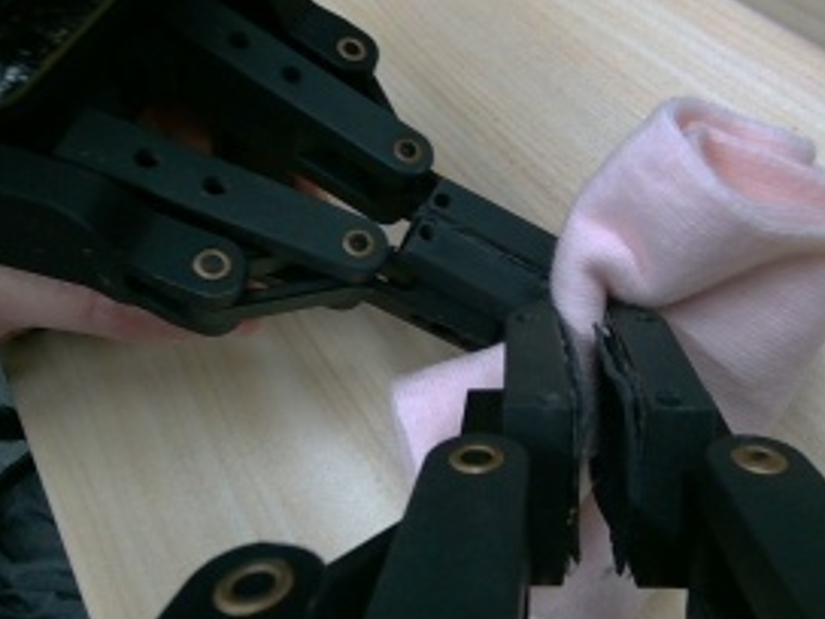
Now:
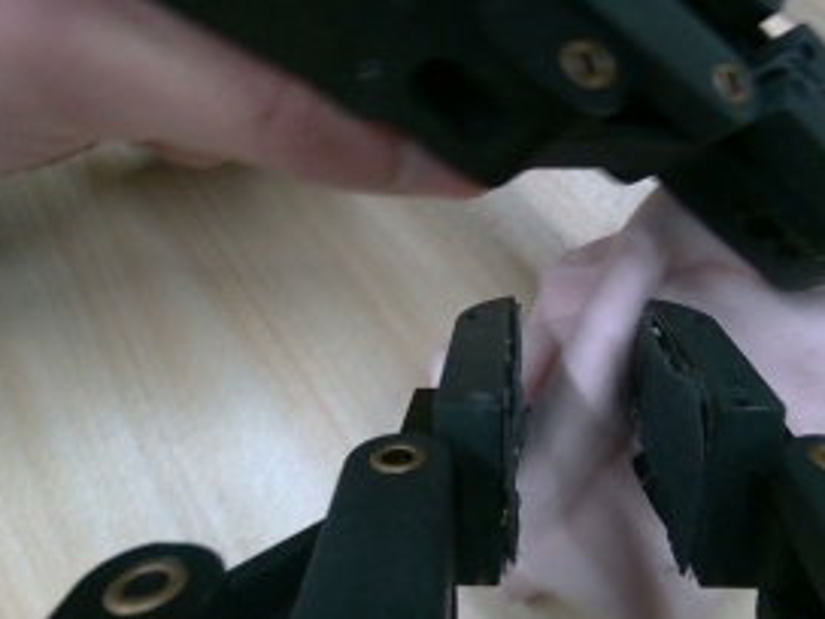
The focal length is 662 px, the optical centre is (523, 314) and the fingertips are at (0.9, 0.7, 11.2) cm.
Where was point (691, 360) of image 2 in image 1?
[632, 361]
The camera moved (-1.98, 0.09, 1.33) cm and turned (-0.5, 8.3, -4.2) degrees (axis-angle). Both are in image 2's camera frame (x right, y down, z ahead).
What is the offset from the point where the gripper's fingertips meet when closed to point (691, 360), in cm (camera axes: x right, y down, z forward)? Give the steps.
In image 1: (632, 361)
Lens distortion: small
Without the rotation = (632, 361) rotated by (0.5, -8.3, 4.2) degrees = (532, 359)
Shift in x = 532 - 691 = -159 px
Pixels from centre = 532 - 523 = 9 px
Depth = (focal length · move right - pixels from centre · move ahead) / shift = (662 · (-1.98) - 9 · 1.33) / (-159) = (-1310.76 - 11.97) / (-159) = -1322.73 / (-159) = 8.3 cm
Right of the camera = (x - centre x) · depth / focal length = (691 - 523) · 8.3 / 662 = 2.1 cm
Down from the camera = (y - centre y) · depth / focal length = (360 - 314) · 8.3 / 662 = 0.6 cm
From the fingertips = (right, down, depth) - fingertips = (2.1, 0.6, 8.3) - (0.9, 0.7, 11.2) = (1.2, -0.1, -2.9) cm
Between the fingers? maybe
